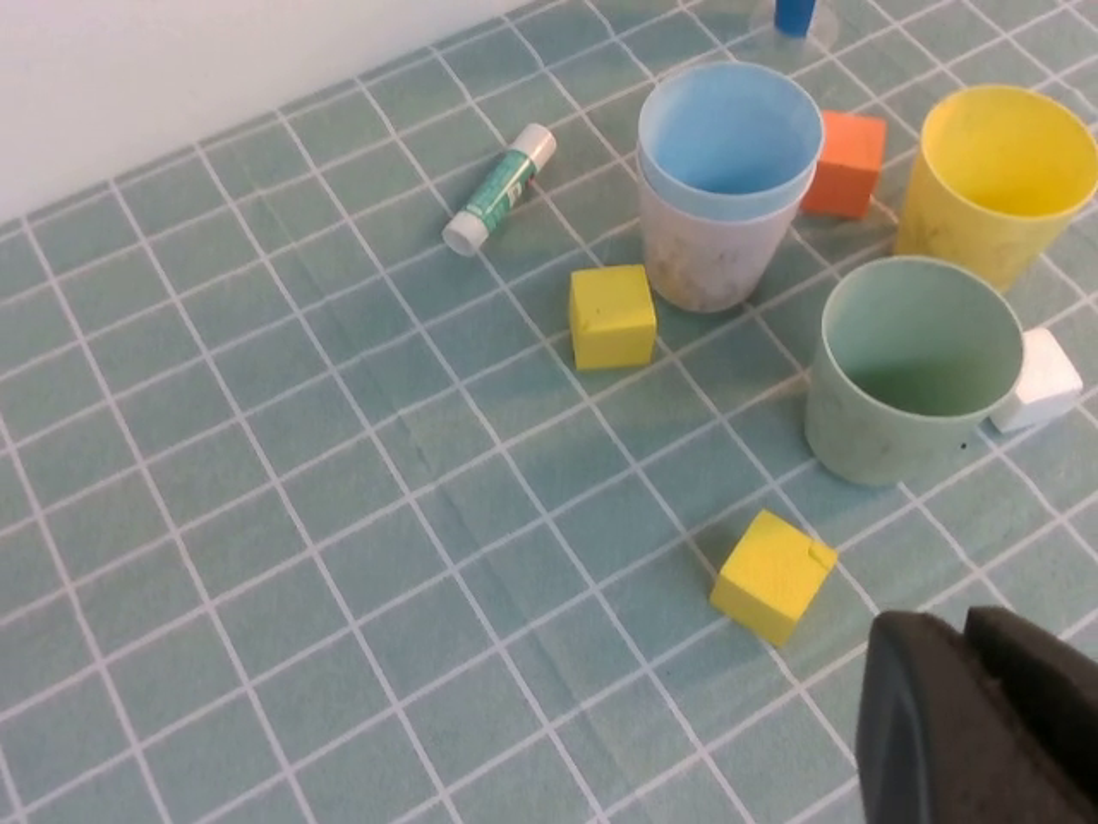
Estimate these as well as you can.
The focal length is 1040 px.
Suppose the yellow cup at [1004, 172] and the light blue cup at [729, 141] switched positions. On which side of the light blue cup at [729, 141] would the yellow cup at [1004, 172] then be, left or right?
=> left
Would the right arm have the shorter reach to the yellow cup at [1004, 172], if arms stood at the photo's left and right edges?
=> yes
